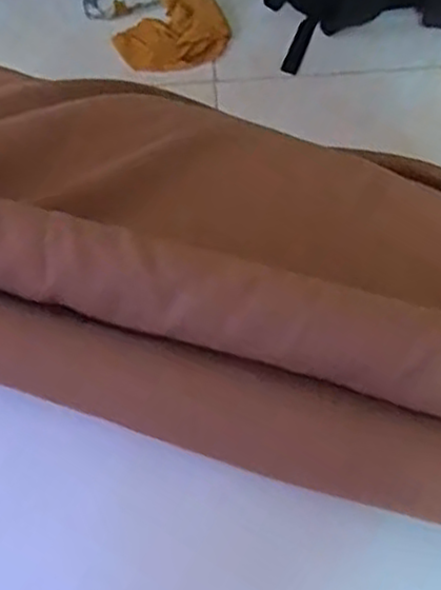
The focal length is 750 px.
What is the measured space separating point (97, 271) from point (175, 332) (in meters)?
0.035

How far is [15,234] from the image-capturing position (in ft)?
0.898

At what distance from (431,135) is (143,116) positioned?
765 millimetres

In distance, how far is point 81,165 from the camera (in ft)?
1.193

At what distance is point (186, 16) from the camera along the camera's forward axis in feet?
3.824

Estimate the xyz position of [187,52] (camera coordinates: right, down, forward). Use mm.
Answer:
(-50, -376, 1153)

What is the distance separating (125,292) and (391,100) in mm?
918

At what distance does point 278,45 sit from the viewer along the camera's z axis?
1.153 m

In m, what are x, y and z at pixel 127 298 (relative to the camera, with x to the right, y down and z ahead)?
(-0.032, 0.001, 0.270)

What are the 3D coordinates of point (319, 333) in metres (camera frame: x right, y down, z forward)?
(0.034, 0.013, 0.256)

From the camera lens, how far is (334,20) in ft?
3.529

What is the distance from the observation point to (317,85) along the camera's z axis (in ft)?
3.729

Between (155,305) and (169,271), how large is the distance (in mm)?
13

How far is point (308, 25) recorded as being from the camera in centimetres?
115.0

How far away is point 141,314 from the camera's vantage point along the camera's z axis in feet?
0.889

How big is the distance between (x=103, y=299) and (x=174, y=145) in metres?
0.143

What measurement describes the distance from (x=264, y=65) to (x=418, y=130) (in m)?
0.263

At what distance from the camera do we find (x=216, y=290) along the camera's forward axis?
263 millimetres

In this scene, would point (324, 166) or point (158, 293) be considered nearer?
point (158, 293)

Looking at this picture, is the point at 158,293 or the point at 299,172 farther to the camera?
the point at 299,172
